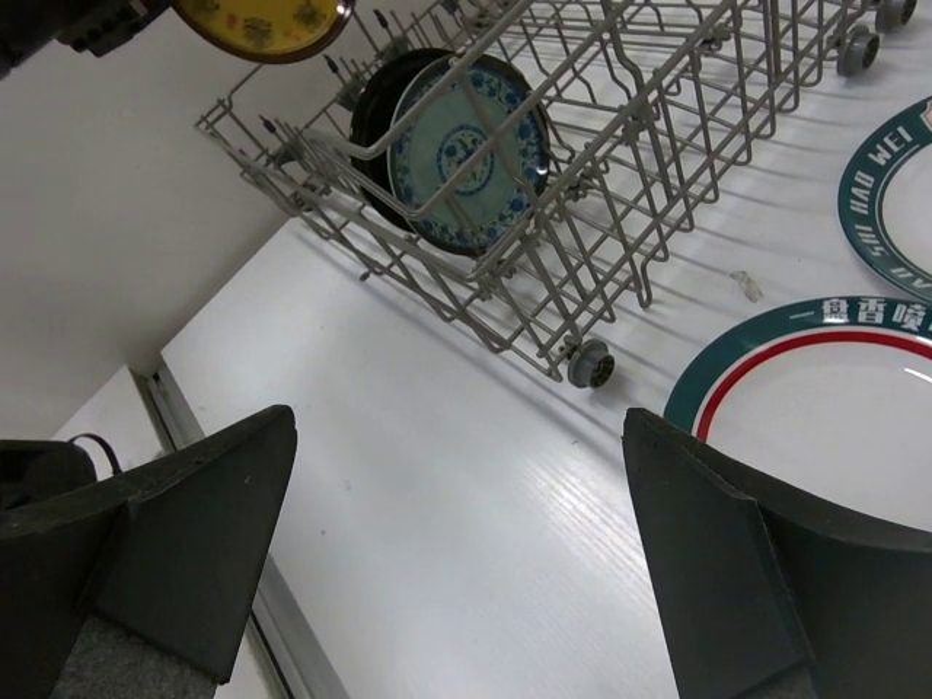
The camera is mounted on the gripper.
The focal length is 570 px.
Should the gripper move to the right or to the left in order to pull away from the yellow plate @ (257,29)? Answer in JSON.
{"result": "right"}
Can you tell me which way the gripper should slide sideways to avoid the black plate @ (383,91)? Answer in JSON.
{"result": "right"}
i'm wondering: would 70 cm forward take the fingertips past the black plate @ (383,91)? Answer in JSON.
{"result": true}
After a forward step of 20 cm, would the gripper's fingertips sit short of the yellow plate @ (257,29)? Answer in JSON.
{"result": true}
